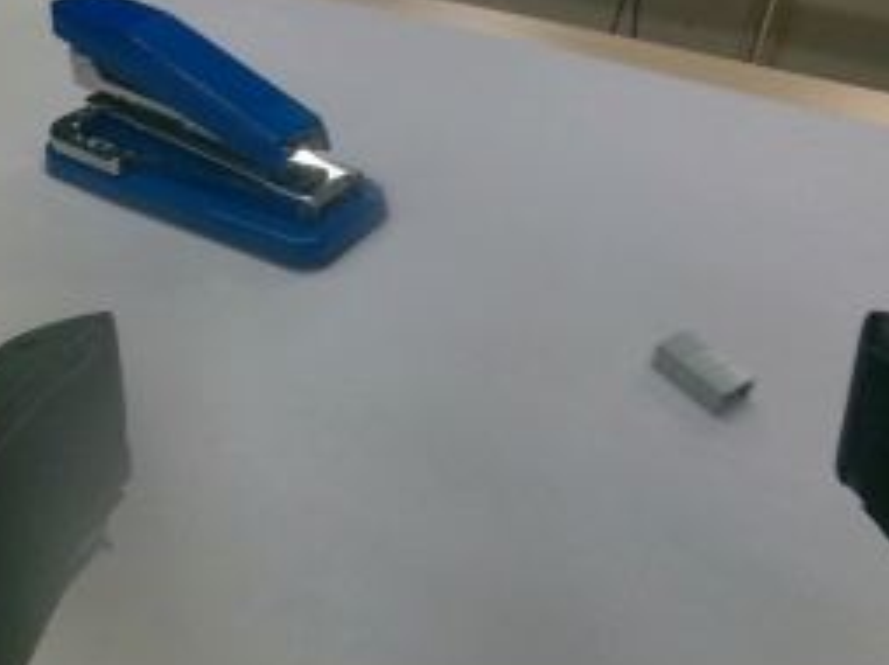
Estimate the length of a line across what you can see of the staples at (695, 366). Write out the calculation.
Actual size ≈ 2.4 cm
Edge pixels: (664, 343), (739, 400)
Size in pixels = √((739 − 664)² + (400 − 343)²) = 94 px
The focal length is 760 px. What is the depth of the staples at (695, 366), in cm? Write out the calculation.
Depth = focal length × actual size / size in pixels = 760 × 2.4 / 94 = 19.4 cm
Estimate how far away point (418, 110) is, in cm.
34.2
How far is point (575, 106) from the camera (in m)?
0.347
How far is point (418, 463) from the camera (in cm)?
18.5
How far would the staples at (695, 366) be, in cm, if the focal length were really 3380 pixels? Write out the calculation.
Depth = focal length × actual size / size in pixels = 3380 × 2.4 / 94 = 86.3 cm
